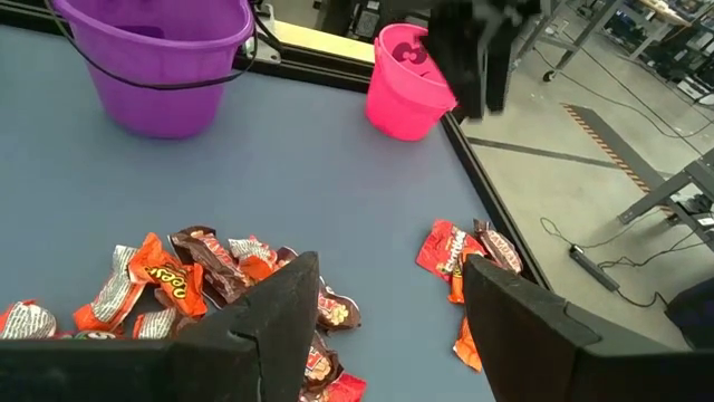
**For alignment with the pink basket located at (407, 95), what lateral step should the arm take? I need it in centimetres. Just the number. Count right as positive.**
5.2

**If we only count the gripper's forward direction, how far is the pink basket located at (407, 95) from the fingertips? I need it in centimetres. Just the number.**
40.4

